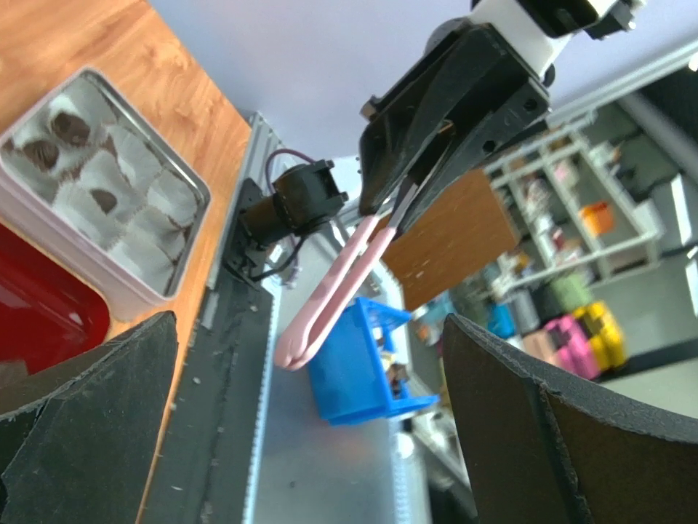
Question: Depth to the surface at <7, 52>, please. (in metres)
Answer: 0.424 metres from the camera.

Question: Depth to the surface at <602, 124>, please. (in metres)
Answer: 5.107 metres from the camera.

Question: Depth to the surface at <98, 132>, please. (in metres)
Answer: 0.451 metres from the camera.

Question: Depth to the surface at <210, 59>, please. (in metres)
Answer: 0.807 metres from the camera.

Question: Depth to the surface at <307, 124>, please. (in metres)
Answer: 0.913 metres from the camera.

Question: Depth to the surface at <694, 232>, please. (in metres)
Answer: 4.133 metres from the camera.

